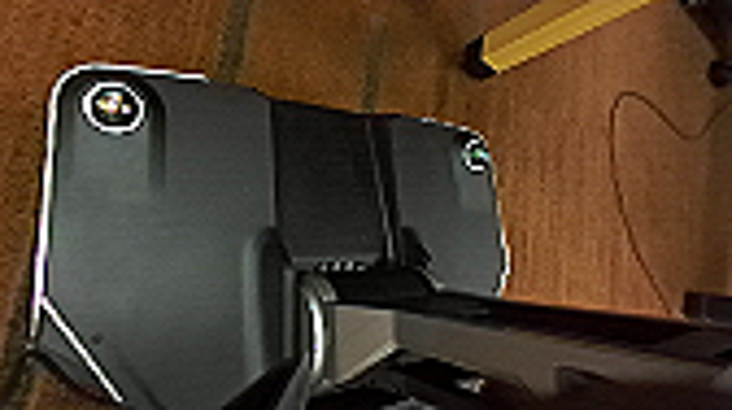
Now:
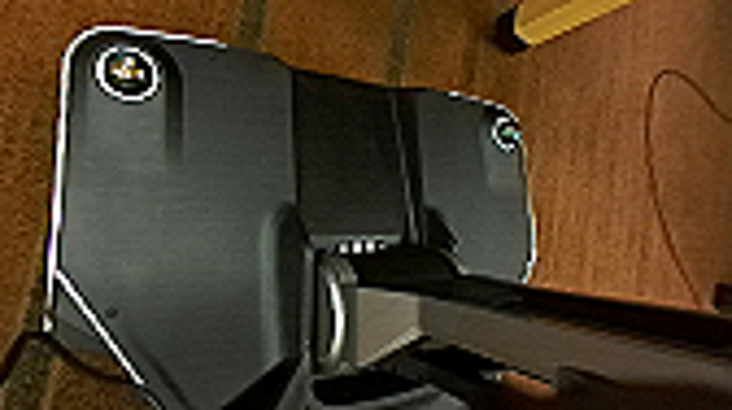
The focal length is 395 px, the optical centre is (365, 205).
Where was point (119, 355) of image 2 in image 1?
[102, 377]
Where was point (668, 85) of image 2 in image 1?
[628, 106]
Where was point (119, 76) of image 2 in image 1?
[106, 110]
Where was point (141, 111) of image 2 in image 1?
[127, 143]
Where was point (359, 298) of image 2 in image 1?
[337, 316]
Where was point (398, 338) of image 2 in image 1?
[376, 351]
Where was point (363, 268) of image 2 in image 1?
[343, 287]
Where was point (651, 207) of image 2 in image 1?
[619, 221]
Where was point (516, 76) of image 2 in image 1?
[485, 100]
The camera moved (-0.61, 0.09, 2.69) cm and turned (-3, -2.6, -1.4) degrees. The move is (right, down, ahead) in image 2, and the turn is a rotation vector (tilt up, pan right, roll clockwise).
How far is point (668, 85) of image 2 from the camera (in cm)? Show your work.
Same point in image 1: (628, 106)
Lens distortion: small
Without the rotation = (628, 106) rotated by (3, 2.6, 1.4) degrees = (662, 87)
Parallax in x = 662 − 668 = -6 px, too small to triangulate
Depth ≈ 149.4 cm
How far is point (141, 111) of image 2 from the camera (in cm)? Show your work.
Same point in image 1: (127, 143)
Lens distortion: small
Without the rotation = (127, 143) rotated by (3, 2.6, 1.4) degrees = (150, 118)
Parallax in x = 150 − 141 = 9 px, too small to triangulate
Depth ≈ 39.6 cm
